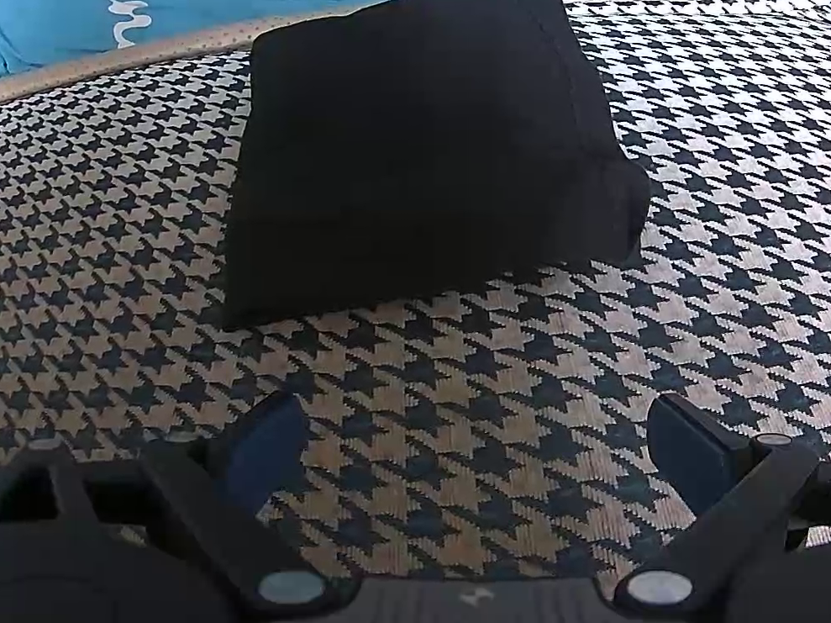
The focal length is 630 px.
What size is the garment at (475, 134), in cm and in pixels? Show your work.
True size ≈ 19.8 cm
Edges: (238, 175), (609, 112)
Size in pixels = √((609 − 238)² + (175 − 112)²) = 376 px
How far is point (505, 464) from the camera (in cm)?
21.8
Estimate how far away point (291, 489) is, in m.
0.213
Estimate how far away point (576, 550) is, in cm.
19.0
